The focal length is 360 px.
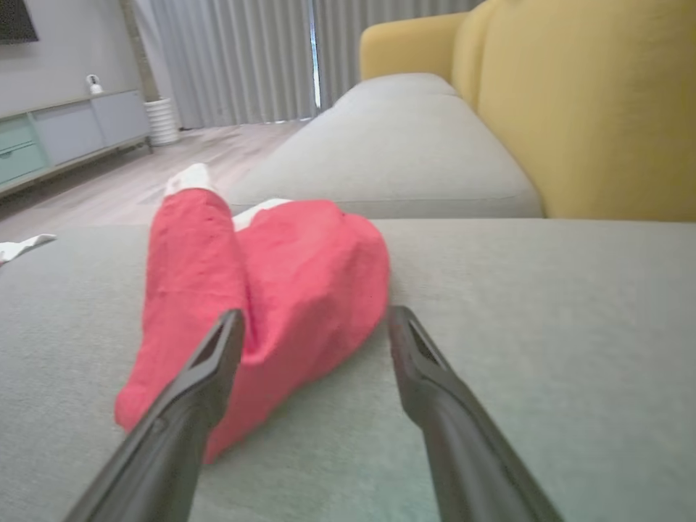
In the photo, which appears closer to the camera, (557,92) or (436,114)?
(557,92)

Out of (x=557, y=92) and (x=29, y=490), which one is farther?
(x=557, y=92)

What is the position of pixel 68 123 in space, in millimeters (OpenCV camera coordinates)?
(-1762, -878, 2122)

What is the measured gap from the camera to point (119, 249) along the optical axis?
388 mm

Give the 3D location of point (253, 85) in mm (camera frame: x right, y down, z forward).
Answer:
(-942, -1740, 3588)

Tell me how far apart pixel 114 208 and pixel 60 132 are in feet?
2.79

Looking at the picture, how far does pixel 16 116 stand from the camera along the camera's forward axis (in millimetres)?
1797

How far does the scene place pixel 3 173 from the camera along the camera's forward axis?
1741 mm

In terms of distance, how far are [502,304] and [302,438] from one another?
15.6 cm

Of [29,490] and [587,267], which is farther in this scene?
[587,267]

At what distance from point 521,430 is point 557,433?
0.049 feet

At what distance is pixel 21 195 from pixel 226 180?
1476 millimetres

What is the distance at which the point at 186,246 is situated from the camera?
0.600 feet

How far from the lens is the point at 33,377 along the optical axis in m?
0.21

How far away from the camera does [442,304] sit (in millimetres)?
247

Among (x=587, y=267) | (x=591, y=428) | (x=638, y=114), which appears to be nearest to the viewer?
(x=591, y=428)

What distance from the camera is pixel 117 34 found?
2882 mm

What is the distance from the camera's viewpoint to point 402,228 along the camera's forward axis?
0.38 meters

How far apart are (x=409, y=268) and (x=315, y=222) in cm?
9.1

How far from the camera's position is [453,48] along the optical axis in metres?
2.41

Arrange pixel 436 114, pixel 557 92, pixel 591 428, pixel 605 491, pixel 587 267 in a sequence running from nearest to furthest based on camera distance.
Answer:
pixel 605 491, pixel 591 428, pixel 587 267, pixel 557 92, pixel 436 114

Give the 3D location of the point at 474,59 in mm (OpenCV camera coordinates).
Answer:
(484, -778, 1484)

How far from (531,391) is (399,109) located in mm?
1064
